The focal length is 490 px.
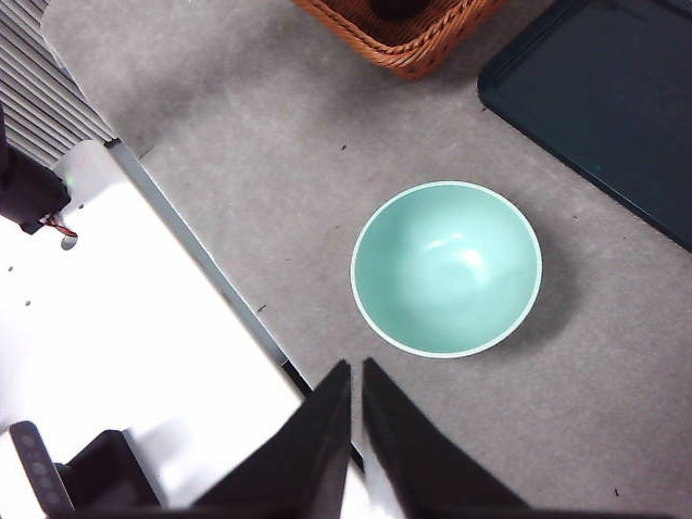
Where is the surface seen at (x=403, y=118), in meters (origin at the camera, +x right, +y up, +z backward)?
(0.050, 0.123, -0.427)

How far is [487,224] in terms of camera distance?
34.7cm

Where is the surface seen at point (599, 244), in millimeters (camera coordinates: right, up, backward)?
(177, 10, -342)

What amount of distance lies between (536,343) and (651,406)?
0.245ft

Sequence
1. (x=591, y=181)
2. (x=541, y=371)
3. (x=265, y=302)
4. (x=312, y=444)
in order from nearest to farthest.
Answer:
(x=312, y=444), (x=541, y=371), (x=591, y=181), (x=265, y=302)

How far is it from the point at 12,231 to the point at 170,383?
0.270 meters

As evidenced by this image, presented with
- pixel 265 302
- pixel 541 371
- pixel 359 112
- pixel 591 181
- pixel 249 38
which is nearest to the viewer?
pixel 541 371

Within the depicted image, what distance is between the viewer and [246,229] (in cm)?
43.5

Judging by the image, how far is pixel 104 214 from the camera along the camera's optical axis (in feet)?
1.608

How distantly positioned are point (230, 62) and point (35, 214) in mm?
248

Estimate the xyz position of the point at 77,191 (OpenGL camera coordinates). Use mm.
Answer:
(-276, 70, -512)

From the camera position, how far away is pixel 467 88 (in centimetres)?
41.8

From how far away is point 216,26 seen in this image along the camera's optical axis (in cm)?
54.0

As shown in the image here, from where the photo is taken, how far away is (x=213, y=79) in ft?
1.683

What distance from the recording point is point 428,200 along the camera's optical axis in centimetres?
34.5

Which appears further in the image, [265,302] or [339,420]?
[265,302]

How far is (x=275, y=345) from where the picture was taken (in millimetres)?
393

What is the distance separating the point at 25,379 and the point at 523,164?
467 mm

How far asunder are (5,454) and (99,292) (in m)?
0.152

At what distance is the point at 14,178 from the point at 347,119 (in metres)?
0.311

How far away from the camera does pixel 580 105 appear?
378 millimetres

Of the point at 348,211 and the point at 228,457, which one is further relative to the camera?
the point at 348,211

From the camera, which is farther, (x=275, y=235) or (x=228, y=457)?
(x=275, y=235)
